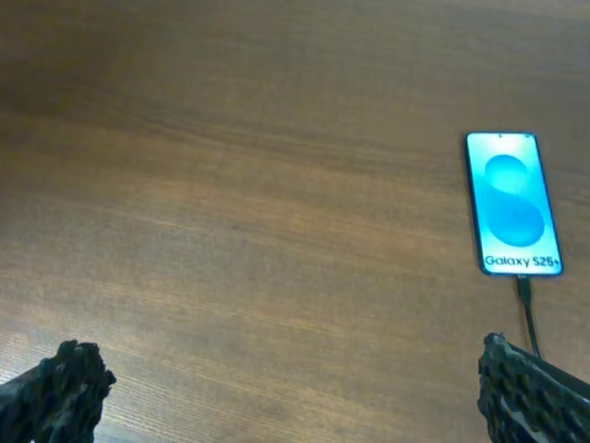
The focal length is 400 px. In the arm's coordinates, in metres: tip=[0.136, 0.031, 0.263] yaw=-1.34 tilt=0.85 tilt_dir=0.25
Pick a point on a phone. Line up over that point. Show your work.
Phone: at (518, 241)
Spot straight below the gripper: (301, 380)
Offset right in the image ≈ 0.211 m
Offset up in the image ≈ 0.125 m
Image right, in the arm's axes = (cos(yaw), sin(yaw)) = (cos(-1.34), sin(-1.34)) = (0.229, -0.973)
Image up, in the arm's axes = (-sin(yaw), cos(yaw)) = (0.973, 0.229)
Move = offset right × image right + offset up × image up = 0.211 × (0.229, -0.973) + 0.125 × (0.973, 0.229) = (0.170, -0.177) m
New position = tip + move = (0.136, 0.031) + (0.170, -0.177) = (0.306, -0.146) m
Length of the move = √(0.170² + (-0.177)²) = 0.245 m
Already lined up (within 0.02 m)? 0.245 ≥ 0.02, so no
